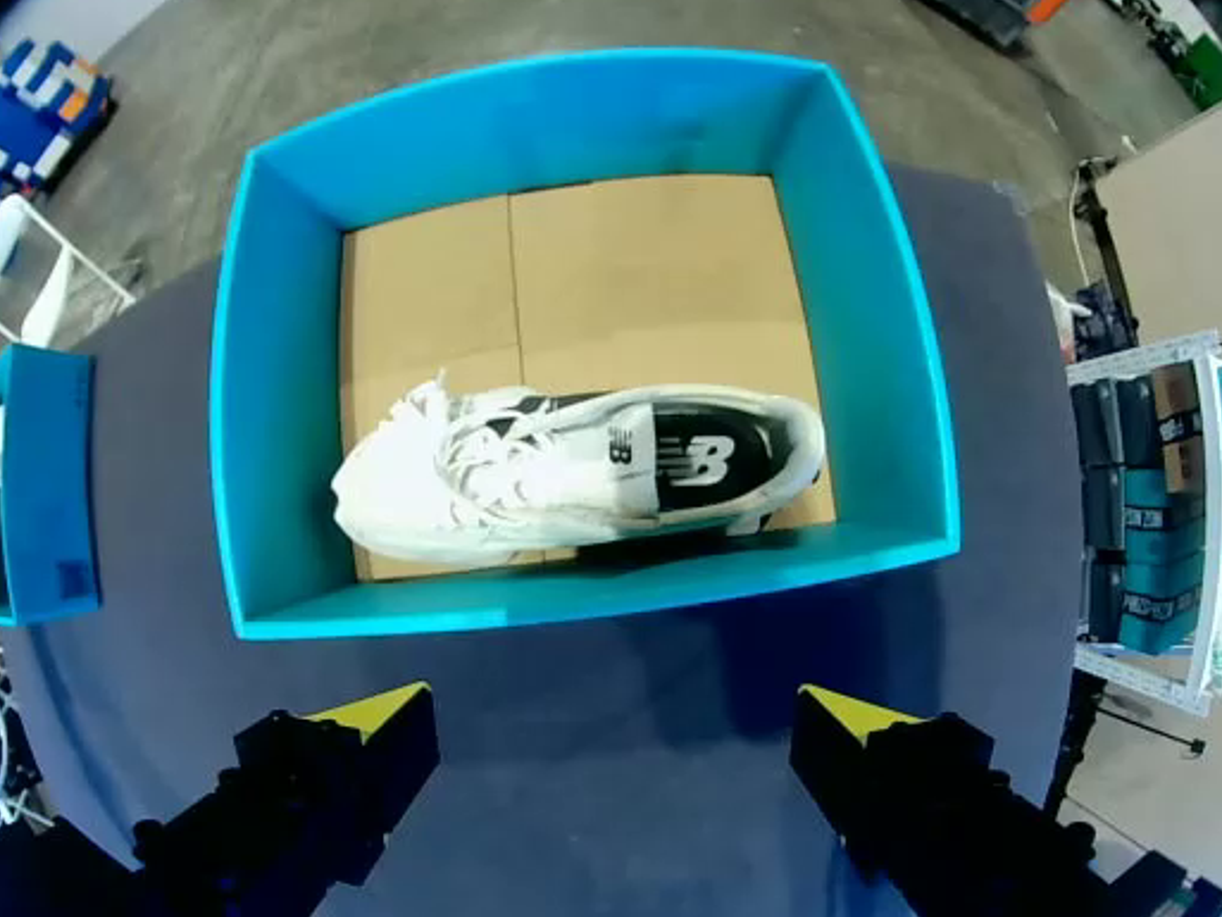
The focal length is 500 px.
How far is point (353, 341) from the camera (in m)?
0.330
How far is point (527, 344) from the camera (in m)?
0.334
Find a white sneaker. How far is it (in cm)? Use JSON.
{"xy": [584, 472], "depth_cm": 23.7}
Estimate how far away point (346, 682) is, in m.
0.343
